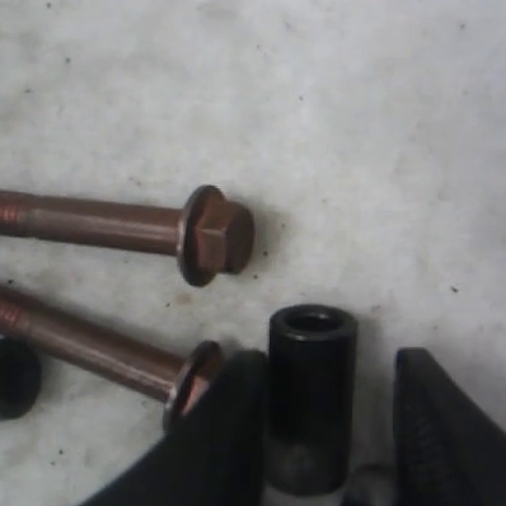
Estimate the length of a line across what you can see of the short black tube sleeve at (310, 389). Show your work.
Real size: about 3.7 cm
Edges: (306, 495), (314, 305)
Size in the image = sqrt((314 - 306)^2 + (495 - 305)^2) = 190 px
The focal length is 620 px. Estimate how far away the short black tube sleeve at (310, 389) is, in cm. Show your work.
Depth = focal length * real size / size in the image = 620 * 3.7 / 190 = 12.1 cm
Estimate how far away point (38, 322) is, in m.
0.134
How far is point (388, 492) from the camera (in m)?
0.125
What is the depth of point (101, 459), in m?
0.146
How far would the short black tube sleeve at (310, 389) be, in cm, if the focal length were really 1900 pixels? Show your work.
Depth = focal length * real size / size in the image = 1900 * 3.7 / 190 = 37.0 cm
